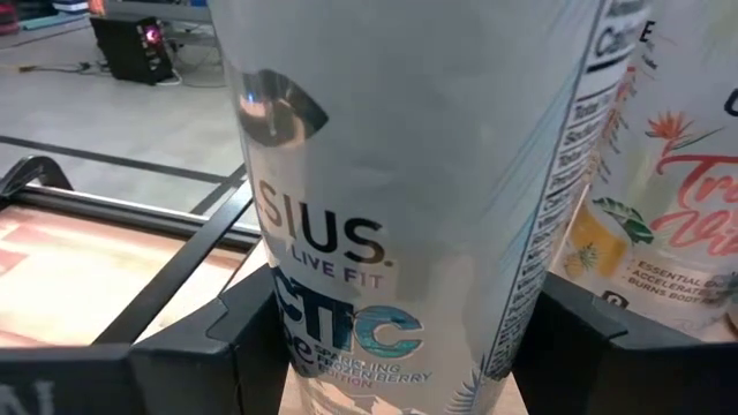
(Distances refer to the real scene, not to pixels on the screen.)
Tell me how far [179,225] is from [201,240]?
0.975 feet

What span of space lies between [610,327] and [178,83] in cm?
348.4

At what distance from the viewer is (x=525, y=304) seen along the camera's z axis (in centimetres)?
6.7

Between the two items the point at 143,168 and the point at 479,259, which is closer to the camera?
the point at 479,259

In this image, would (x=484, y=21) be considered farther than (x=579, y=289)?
No

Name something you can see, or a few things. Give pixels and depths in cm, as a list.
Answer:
- silver can [403, 173]: 4.7 cm

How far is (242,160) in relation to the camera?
209.6cm

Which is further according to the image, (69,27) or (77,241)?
(69,27)

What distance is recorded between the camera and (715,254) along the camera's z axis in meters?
0.11

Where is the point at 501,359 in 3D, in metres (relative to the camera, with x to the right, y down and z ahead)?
(0.027, 0.031, 0.074)

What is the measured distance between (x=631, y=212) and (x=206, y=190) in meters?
1.97

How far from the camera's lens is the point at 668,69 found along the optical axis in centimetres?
9.7

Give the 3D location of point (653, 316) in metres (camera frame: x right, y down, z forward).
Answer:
(0.100, 0.039, 0.129)

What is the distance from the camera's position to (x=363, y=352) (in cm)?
6.7

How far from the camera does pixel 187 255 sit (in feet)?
0.46

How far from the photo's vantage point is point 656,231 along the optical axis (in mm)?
112

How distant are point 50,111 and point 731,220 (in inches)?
136.84

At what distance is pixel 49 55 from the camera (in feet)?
11.24
